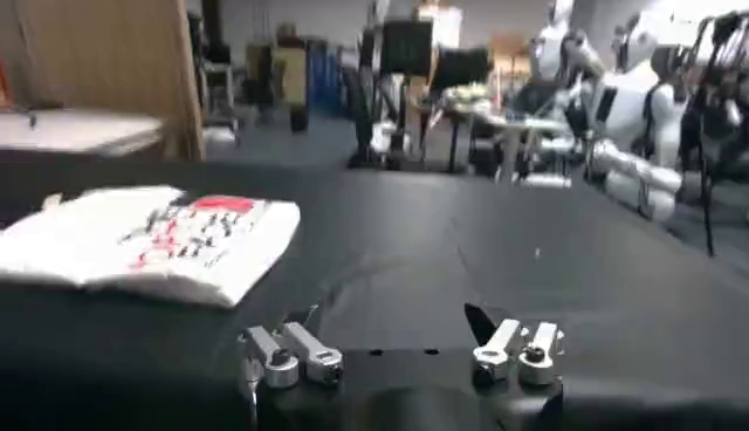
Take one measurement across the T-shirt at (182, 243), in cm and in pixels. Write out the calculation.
Real span ≈ 30.5 cm
Edge pixels: (14, 223), (280, 256)
Apparent span = √((280 − 14)² + (256 − 223)²) = 268 px
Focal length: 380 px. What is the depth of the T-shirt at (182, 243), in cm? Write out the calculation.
Distance from the camera = focal length × real span / apparent span = 380 × 30.5 / 268 = 43.2 cm
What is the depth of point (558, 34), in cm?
279.5
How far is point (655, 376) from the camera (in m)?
0.310
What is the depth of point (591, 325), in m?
0.370
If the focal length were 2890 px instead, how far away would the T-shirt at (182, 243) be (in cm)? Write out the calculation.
Distance from the camera = focal length × real span / apparent span = 2890 × 30.5 / 268 = 328.9 cm
